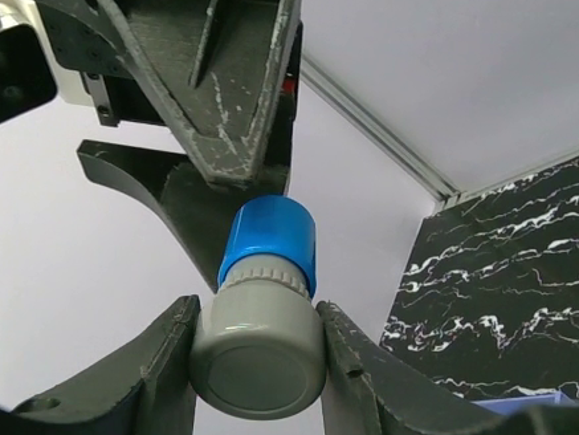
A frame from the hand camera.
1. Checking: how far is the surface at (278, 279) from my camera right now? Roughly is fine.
126 mm, roughly.
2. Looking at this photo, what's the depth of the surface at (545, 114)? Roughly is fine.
It's 790 mm away.
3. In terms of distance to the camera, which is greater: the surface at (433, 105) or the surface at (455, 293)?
The surface at (433, 105).
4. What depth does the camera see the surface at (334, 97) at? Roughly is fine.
About 894 mm from the camera.
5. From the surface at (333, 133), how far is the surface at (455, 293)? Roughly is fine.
About 336 mm.
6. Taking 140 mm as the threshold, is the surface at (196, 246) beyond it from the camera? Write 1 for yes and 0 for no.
1
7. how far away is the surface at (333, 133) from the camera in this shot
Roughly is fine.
Roughly 894 mm from the viewpoint.
